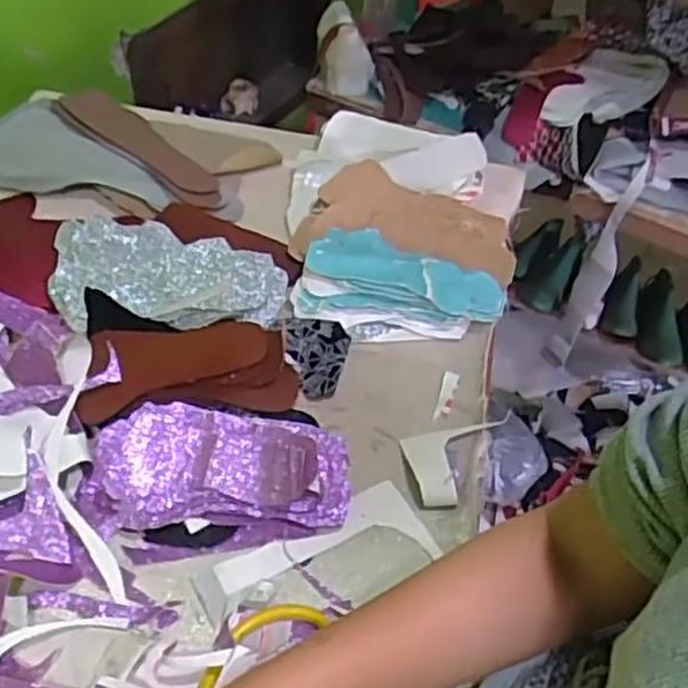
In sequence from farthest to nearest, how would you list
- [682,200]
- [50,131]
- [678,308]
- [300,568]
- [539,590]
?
1. [678,308]
2. [682,200]
3. [50,131]
4. [300,568]
5. [539,590]

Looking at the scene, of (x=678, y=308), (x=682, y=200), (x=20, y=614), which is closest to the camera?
(x=20, y=614)

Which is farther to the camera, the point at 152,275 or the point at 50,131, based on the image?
the point at 50,131

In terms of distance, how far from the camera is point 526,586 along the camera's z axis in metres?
0.407

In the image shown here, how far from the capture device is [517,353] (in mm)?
1814

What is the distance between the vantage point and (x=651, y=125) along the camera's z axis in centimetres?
115.0

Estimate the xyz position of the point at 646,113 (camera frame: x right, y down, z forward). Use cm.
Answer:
(46.4, -35.2, 119.2)

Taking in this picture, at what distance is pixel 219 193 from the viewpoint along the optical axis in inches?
34.51

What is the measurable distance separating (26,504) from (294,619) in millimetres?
226

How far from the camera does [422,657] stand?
1.293 feet

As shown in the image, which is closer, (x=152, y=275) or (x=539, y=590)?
(x=539, y=590)

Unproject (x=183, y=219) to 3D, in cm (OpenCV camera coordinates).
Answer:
(-17.0, -13.2, 82.3)

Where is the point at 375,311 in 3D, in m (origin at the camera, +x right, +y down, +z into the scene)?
(0.031, -0.032, 0.772)

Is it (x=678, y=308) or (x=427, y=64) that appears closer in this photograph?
(x=427, y=64)

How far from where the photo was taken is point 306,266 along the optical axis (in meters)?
0.769

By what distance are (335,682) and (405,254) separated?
0.502m

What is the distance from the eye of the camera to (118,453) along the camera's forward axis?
0.631m

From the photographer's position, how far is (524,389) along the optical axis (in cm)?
176.5

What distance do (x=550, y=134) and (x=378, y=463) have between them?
0.706 metres

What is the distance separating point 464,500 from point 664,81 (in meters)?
0.916

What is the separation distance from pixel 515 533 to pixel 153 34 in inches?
53.01

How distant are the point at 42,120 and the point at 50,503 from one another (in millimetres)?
510

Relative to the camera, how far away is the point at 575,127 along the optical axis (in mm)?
1168
